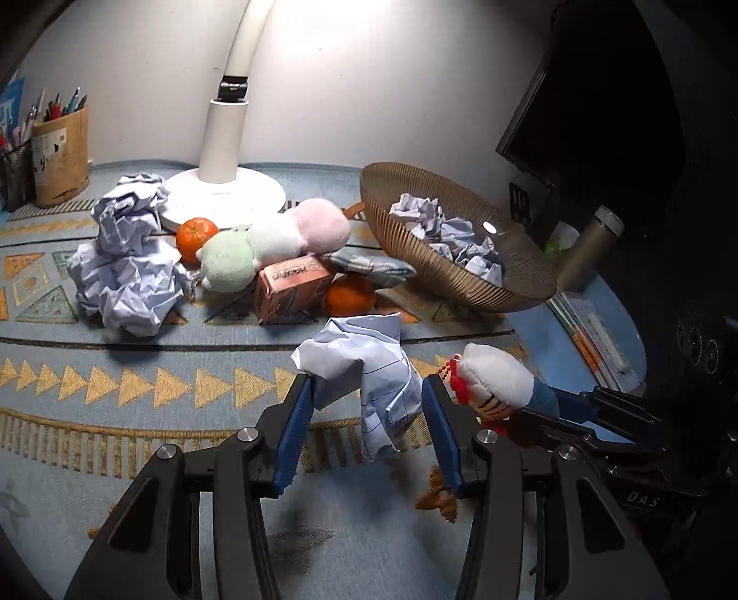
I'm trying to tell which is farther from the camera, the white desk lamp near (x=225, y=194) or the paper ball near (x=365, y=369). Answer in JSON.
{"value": "white desk lamp"}
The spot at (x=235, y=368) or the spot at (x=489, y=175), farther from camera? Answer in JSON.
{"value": "spot at (x=489, y=175)"}
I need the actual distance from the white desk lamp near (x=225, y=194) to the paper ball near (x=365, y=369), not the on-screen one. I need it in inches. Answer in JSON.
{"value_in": 10.7}
